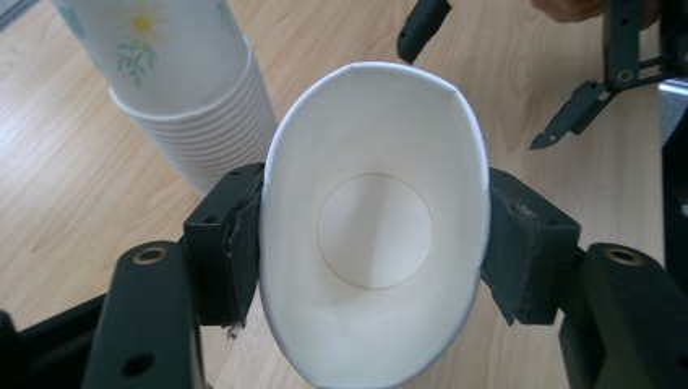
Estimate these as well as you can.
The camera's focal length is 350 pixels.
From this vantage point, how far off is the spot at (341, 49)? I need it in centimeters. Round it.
32 centimeters
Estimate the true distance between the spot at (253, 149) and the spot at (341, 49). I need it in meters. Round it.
0.16 meters
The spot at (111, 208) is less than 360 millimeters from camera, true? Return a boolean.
true
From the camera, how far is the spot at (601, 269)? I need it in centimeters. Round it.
7 centimeters
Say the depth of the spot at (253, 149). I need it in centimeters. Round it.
21 centimeters
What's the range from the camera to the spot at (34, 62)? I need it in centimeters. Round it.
33 centimeters
